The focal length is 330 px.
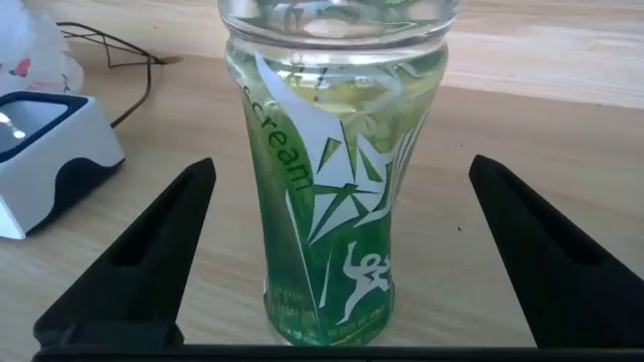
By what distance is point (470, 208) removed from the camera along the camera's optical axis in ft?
0.896

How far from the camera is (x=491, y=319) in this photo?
201mm

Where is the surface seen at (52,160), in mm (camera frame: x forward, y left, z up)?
(256, 208, 19)

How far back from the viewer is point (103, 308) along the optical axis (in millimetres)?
66

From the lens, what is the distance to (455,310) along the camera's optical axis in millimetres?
206

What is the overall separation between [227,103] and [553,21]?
1.340 feet

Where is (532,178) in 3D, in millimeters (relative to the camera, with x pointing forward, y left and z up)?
(301, -194, 5)

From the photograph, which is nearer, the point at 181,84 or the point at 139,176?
the point at 139,176

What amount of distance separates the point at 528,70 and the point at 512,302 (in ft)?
1.115

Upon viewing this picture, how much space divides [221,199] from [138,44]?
55.0 cm

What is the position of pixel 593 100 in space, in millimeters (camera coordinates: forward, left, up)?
(414, -345, 107)

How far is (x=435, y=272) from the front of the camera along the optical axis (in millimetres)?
228

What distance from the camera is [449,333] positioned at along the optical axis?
0.640 ft

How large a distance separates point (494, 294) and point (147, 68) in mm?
575

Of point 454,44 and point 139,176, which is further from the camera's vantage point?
point 454,44

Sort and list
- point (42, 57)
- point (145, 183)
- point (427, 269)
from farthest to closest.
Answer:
1. point (42, 57)
2. point (145, 183)
3. point (427, 269)

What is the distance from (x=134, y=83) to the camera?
49.7 cm

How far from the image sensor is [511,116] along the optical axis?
1.285 feet

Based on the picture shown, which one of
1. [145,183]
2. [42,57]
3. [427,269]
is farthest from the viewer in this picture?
[42,57]

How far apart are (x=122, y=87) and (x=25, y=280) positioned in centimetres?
34.0

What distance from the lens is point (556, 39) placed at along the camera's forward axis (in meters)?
0.392

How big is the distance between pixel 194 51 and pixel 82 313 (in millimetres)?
659

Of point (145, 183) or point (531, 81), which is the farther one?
point (531, 81)
